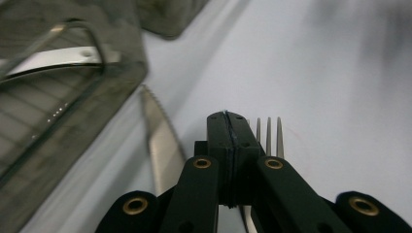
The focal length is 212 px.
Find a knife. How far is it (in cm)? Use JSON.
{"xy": [162, 146], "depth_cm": 11.7}
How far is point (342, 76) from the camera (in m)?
0.15
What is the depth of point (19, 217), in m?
0.09
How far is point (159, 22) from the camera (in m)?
0.15
